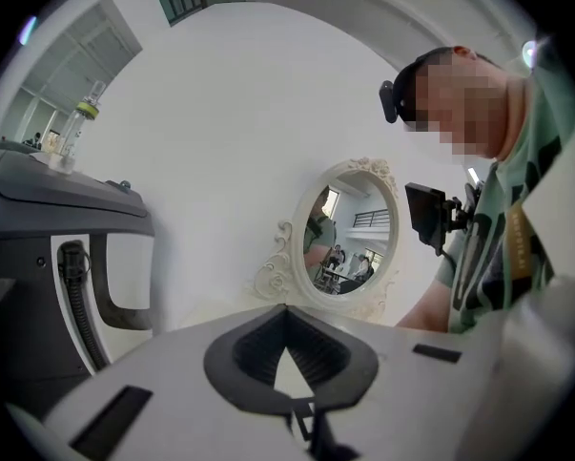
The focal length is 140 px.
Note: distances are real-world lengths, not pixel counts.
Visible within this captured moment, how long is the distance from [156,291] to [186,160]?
0.60 metres

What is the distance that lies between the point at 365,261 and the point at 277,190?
0.52m

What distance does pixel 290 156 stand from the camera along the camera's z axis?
56.0 cm

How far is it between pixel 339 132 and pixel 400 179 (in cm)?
39.4

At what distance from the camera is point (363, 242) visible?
0.62 metres

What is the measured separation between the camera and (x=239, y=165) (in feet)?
1.76

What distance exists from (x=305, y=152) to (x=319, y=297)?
608mm

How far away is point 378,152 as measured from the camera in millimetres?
601

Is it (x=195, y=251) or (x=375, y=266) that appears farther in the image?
(x=375, y=266)

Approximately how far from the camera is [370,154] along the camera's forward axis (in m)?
0.59

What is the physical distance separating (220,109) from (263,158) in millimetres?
349

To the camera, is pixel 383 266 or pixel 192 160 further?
pixel 383 266

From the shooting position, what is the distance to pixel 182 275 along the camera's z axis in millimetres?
510

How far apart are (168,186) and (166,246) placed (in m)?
0.26

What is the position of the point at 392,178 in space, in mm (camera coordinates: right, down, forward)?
(494, -250, 574)

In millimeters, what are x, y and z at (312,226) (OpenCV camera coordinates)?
(99, -15, 569)

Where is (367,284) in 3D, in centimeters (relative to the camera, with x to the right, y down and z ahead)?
(38.0, 25.5, 60.5)

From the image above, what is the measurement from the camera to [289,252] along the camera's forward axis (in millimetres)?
531

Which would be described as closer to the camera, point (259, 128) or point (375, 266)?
point (259, 128)

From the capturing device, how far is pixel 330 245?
596mm

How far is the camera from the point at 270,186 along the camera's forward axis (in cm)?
55.4
